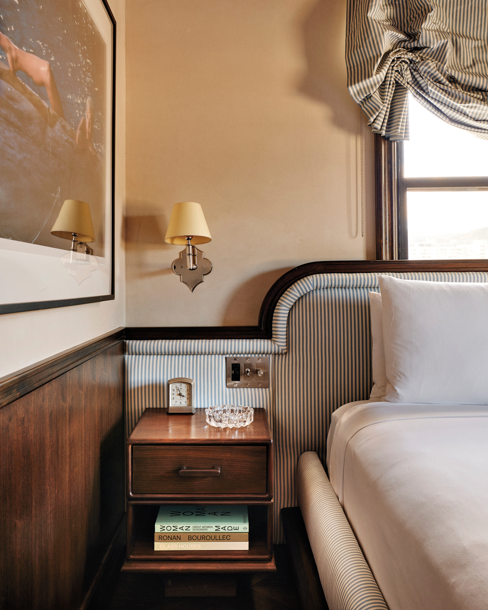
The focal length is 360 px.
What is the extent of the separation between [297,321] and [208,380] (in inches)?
19.5

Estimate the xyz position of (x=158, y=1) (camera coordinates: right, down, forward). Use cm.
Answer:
(-41, -147, 176)

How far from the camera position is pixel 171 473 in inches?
51.7

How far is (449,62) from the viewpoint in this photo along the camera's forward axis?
1.71 m

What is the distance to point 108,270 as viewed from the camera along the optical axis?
4.84 feet

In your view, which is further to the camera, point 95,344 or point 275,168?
point 275,168

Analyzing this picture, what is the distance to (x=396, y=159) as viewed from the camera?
181 centimetres

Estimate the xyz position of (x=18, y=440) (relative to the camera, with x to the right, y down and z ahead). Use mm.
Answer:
(-505, 304, 817)

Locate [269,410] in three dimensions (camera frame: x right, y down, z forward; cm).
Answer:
(12, 49, 169)

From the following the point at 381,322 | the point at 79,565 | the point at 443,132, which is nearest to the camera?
the point at 79,565

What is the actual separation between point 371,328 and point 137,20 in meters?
1.85

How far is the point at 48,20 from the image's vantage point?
910 millimetres

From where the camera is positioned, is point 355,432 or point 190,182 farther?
point 190,182

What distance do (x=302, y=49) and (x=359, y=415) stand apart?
5.64ft

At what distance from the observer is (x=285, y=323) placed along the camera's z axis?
1675 mm

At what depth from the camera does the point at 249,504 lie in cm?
130

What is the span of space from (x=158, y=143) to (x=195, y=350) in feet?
3.33

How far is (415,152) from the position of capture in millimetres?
1857

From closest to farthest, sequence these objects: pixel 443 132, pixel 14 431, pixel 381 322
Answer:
pixel 14 431 → pixel 381 322 → pixel 443 132

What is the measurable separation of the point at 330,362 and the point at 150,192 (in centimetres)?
119

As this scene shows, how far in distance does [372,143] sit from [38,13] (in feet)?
4.86

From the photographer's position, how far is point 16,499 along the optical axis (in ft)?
2.65

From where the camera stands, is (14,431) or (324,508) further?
(324,508)
